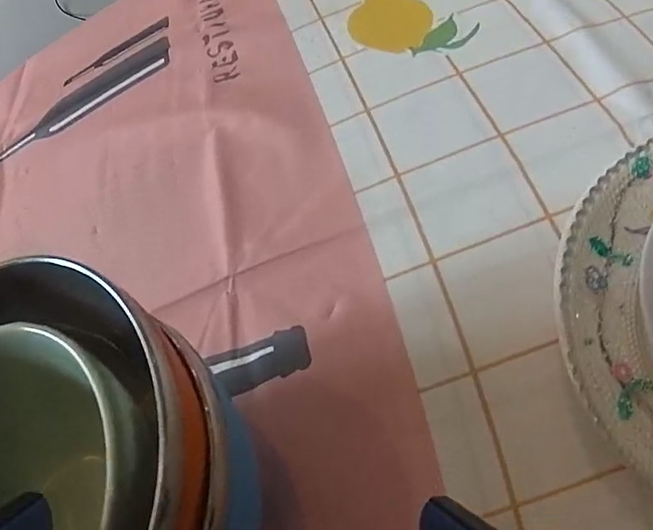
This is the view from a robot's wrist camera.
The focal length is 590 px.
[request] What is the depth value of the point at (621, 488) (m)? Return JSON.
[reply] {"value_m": 0.155}
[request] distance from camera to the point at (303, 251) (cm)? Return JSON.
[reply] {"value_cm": 24.5}
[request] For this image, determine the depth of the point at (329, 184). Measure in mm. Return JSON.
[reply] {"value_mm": 259}
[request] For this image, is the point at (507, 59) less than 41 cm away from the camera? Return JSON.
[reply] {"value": true}
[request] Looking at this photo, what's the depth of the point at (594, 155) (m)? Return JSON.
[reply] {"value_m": 0.219}
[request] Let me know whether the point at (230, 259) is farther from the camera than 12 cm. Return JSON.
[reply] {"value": true}
